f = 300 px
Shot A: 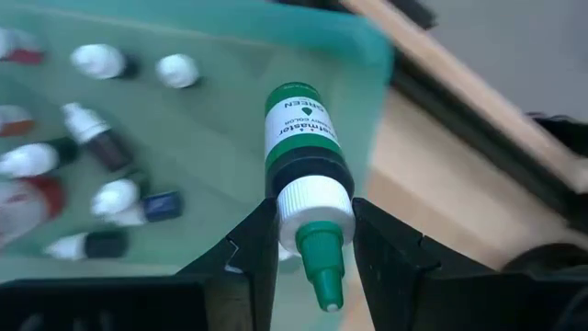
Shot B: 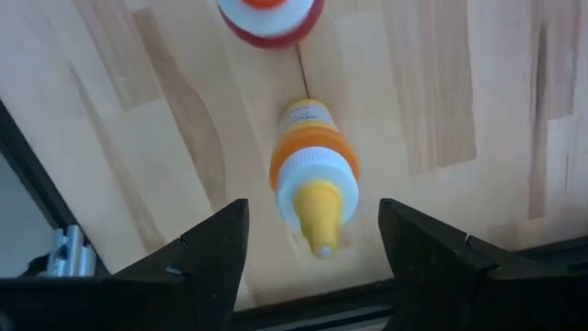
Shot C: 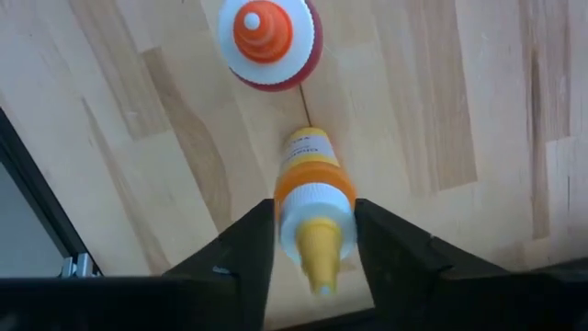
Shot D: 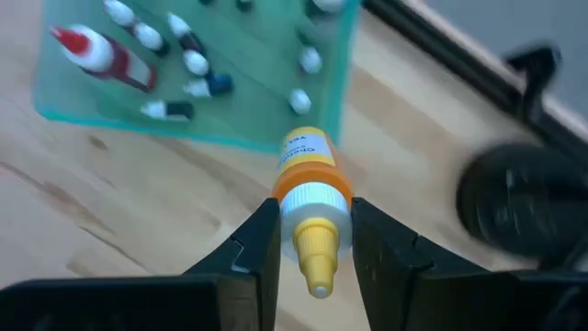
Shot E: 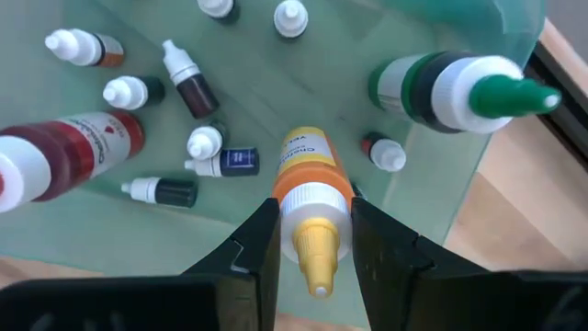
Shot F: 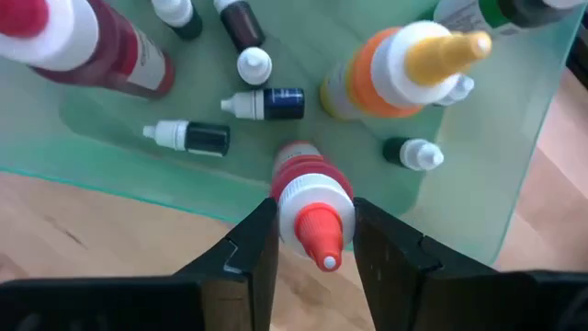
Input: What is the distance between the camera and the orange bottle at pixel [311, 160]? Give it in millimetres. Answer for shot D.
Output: Depth: 121 mm.
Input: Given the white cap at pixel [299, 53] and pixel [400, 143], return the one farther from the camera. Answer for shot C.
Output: That would be pixel [400, 143].
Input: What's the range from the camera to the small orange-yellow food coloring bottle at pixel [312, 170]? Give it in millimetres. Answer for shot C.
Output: Estimated at 112 mm.
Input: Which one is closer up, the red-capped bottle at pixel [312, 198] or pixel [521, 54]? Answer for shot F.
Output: The red-capped bottle at pixel [312, 198] is nearer.
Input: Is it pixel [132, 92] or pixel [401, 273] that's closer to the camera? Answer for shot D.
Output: Pixel [401, 273] is nearer.
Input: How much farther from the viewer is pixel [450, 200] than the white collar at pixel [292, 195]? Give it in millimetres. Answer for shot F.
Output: Depth difference is 114 mm.
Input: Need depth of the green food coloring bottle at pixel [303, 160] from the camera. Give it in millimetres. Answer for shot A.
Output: It's about 109 mm away.
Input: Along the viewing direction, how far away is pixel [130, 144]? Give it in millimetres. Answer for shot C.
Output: Roughly 188 mm.
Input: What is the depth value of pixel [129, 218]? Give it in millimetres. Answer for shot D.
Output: 313 mm or so.
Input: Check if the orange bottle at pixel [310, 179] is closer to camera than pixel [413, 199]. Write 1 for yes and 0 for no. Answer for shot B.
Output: 1
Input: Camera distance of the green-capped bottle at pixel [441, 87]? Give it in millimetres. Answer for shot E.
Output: About 114 mm.
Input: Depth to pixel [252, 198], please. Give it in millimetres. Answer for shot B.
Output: It's roughly 202 mm from the lens.
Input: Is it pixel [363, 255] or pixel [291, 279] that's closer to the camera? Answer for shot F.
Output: Pixel [363, 255] is nearer.
